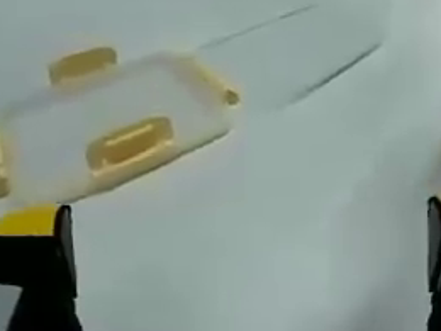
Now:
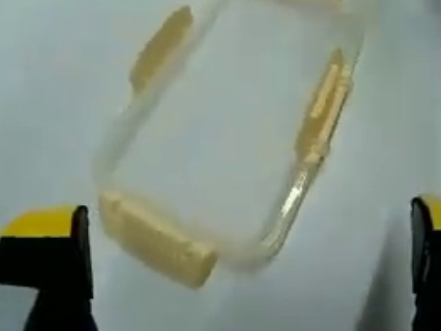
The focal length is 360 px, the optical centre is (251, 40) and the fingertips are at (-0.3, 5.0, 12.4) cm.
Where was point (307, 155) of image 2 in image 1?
[96, 170]
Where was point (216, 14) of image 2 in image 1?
[138, 70]
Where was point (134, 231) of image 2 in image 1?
out of view
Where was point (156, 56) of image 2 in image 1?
[76, 70]
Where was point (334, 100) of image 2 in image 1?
[145, 152]
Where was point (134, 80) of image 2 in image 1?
[53, 75]
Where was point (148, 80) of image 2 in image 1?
[63, 79]
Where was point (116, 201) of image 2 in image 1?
out of view
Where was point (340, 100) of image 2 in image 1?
[152, 157]
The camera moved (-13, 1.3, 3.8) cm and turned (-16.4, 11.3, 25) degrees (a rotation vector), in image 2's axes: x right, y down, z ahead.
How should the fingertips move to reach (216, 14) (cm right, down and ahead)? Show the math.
In image 1: (138, 70)
Lens distortion: small
With the camera's turn undone = (138, 70) rotated by (16.4, -11.3, -25) degrees = (59, 33)
Disparity in x = 59 − 216 = -157 px
Pixels from centre = 59 − 251 = -192 px
Depth = (focal length × move right − pixels from centre × move ahead) ÷ disparity = (360 × (-13) − (-192) × 3.8) ÷ (-157) = (-4680 − (-729.6)) ÷ (-157) = -3950.4 ÷ (-157) = 25.2 cm
Right of the camera = (x − centre x) × depth ÷ focal length = (216 − 251) × 25.2 ÷ 360 = -2.5 cm
Down from the camera = (y − centre y) × depth ÷ focal length = (14 − 40) × 25.2 ÷ 360 = -1.8 cm
Offset = (right, down, depth) − fingertips = (-2.5, -1.8, 25.2) − (-0.3, 5.0, 12.4) = (-2.2, -6.8, 12.8) cm
Would closing now pinch that exact spot? no
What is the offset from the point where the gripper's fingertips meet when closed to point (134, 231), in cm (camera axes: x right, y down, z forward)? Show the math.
In image 1: out of view, so can't triangulate
Depth by eye ≈ 14.8 cm
Right of the camera ≈ -5.6 cm
Down from the camera ≈ 9.2 cm
Offset = (right, down, depth) − fingertips = (-5.6, 9.2, 14.8) − (-0.3, 5.0, 12.4) = (-5.3, 4.2, 2.4) cm
Would closing now pinch that exact spot? no
